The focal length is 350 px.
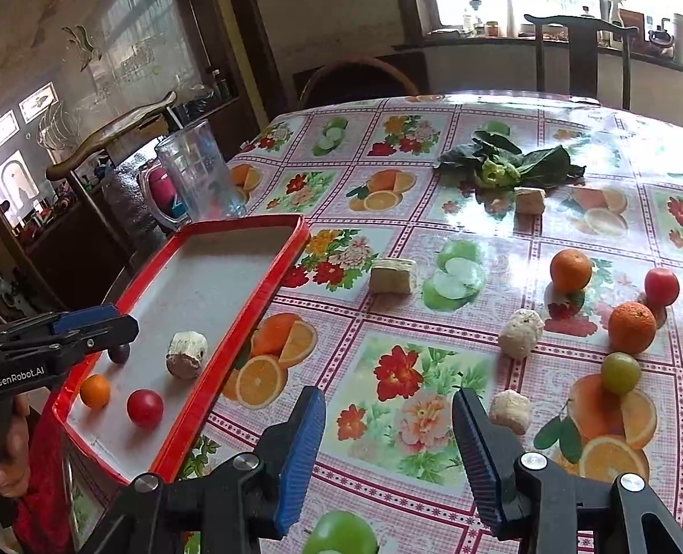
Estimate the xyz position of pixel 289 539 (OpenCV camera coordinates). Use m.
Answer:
(-0.035, 0.149, 0.158)

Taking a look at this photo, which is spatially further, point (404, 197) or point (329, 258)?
point (404, 197)

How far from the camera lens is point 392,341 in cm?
24.7

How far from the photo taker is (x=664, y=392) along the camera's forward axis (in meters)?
0.14

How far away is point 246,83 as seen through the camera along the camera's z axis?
1569mm

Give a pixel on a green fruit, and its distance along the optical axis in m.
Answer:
(620, 372), 0.151 m

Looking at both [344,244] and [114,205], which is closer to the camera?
[344,244]

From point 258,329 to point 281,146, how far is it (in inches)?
14.25

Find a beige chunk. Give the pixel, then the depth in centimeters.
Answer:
[186,355], 25.7 centimeters

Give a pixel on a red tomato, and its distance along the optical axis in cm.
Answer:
(144, 408), 23.1 cm

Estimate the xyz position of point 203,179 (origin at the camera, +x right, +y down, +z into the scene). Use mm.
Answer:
(-183, -129, 421)

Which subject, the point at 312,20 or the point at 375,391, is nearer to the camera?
the point at 375,391

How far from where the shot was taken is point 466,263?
284 millimetres

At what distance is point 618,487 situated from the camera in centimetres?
5.0

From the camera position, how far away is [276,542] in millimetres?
157

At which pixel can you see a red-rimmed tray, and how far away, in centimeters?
(258, 290), 29.1 centimeters

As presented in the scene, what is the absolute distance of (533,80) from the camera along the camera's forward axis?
1.15 m

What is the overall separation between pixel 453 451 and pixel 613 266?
8.35 inches

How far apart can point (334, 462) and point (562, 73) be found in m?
1.54

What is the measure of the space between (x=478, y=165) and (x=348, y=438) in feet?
1.06

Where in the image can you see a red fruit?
(662, 286)

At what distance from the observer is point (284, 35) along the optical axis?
62.49 inches
